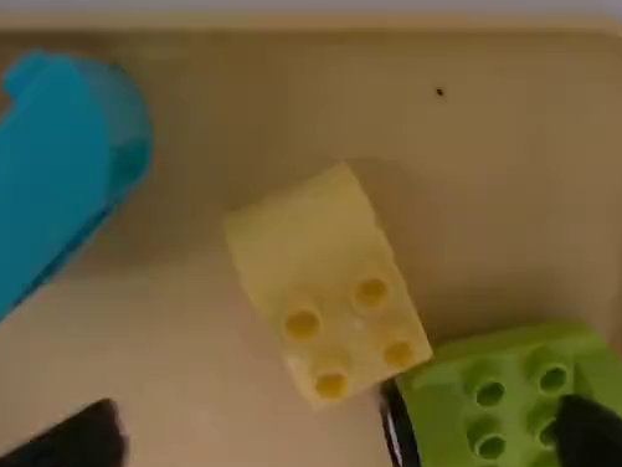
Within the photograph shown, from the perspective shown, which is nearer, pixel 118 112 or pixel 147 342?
pixel 118 112

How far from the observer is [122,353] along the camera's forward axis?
12.8 cm

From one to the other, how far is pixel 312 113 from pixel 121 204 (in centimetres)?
5.1

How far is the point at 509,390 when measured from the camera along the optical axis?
0.118 m

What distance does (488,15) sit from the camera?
0.115 m

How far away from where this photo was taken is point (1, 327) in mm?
124

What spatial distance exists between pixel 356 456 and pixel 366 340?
53 millimetres

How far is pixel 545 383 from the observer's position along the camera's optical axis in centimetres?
12.0

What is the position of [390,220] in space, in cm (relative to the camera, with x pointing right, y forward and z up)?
(2.1, 12.6, 0.3)

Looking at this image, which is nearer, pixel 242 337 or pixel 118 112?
pixel 118 112

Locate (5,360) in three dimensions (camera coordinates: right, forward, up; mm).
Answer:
(-78, 126, -33)

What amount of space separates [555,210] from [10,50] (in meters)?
0.137

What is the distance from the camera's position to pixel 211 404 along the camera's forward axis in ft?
0.441

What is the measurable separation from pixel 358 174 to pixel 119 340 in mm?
75

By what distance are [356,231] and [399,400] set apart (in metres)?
0.048

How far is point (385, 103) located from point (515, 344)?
7.0 centimetres

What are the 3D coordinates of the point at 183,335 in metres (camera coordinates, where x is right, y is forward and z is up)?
(-0.033, 0.129, -0.027)

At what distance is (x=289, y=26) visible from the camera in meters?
0.109

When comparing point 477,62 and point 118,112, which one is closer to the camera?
point 118,112

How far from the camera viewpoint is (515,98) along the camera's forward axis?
0.120 m

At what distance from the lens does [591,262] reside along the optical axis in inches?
5.28
